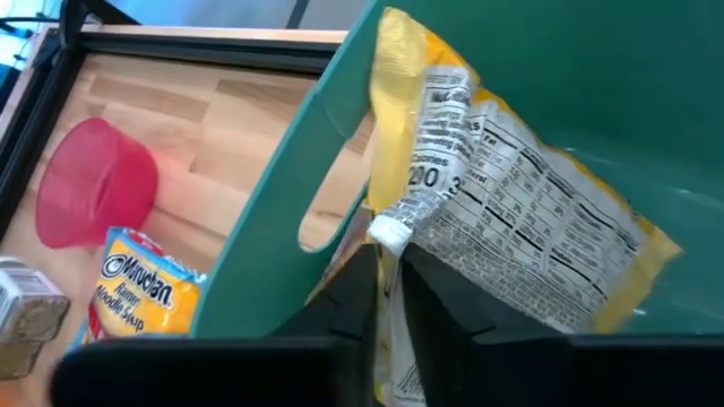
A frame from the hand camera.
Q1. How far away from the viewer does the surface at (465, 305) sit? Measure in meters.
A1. About 0.068 m.

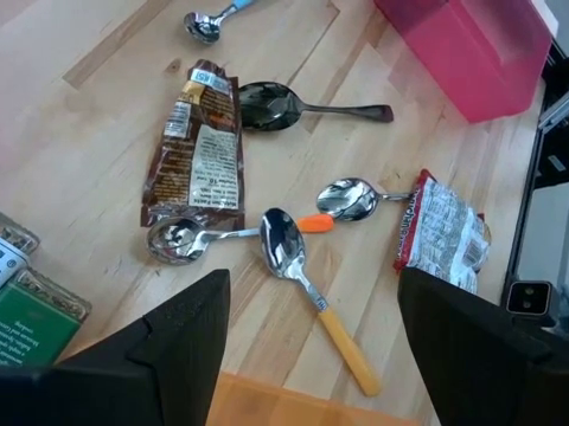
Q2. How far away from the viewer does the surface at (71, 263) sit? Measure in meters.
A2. About 0.241 m.

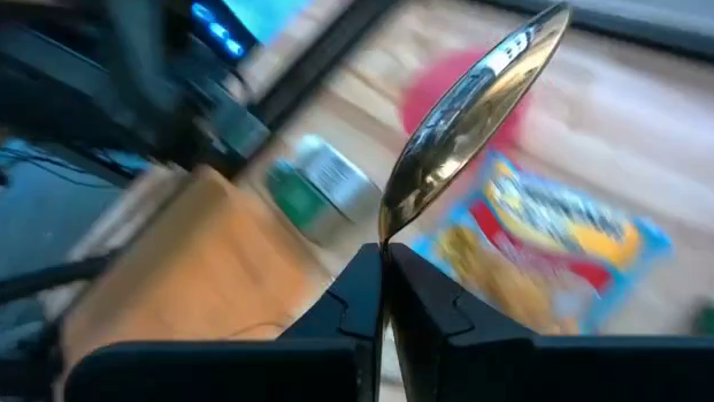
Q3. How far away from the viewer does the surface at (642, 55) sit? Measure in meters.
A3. About 0.336 m.

